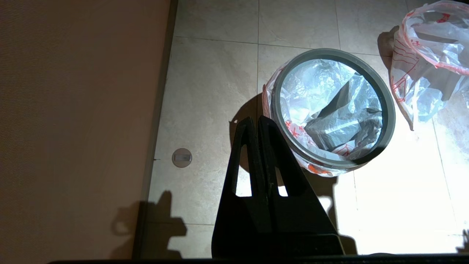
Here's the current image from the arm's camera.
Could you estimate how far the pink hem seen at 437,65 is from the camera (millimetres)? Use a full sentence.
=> The pink hem seen at 437,65 has a depth from the camera of 699 millimetres.
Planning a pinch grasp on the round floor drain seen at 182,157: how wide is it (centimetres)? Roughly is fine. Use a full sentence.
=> Width-wise, the round floor drain seen at 182,157 comes in at 6 centimetres.
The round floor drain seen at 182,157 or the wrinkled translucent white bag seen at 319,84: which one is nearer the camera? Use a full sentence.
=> For the round floor drain seen at 182,157 versus the wrinkled translucent white bag seen at 319,84, closer to the camera is the wrinkled translucent white bag.
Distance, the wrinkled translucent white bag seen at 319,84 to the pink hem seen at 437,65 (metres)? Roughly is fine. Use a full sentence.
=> From the wrinkled translucent white bag seen at 319,84 to the pink hem seen at 437,65 it is 0.45 metres.
